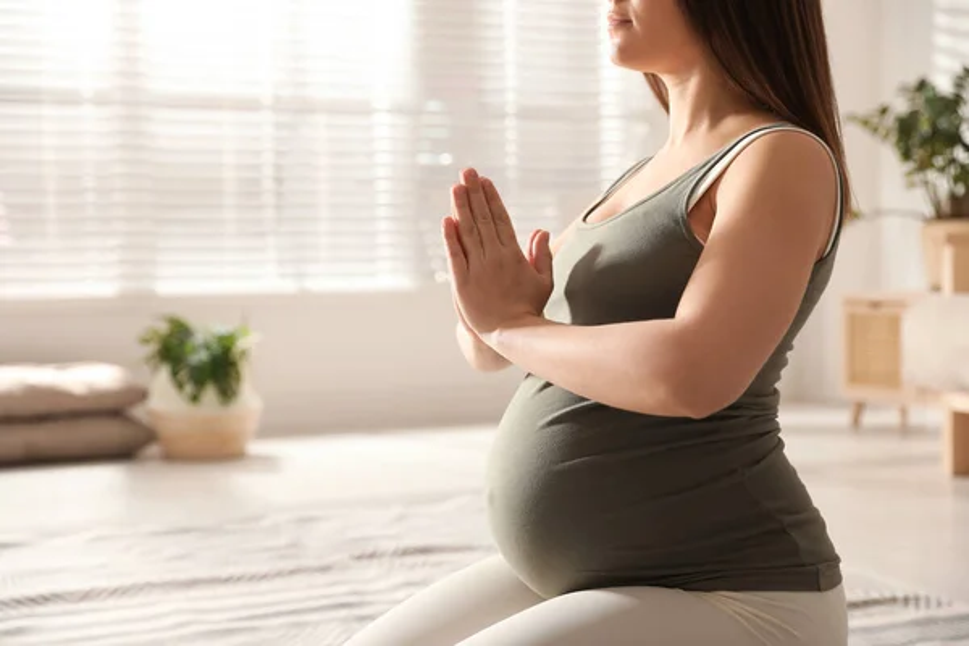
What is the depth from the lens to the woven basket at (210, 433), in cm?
443.8
